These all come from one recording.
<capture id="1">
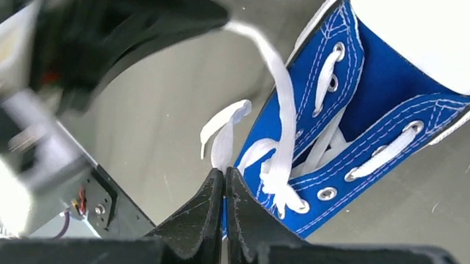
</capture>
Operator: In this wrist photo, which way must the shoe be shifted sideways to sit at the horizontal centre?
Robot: Left.
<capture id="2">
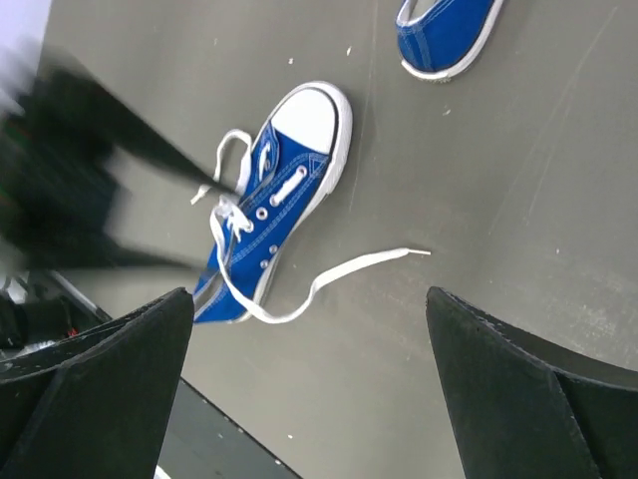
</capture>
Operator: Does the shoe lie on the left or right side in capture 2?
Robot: Right.
